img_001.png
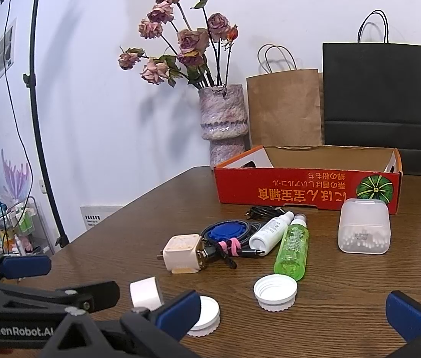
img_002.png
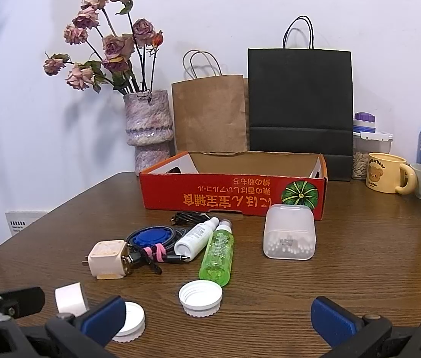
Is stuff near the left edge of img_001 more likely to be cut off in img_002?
yes
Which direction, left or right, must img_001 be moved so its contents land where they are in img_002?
left
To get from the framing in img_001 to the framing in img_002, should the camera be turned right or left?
right
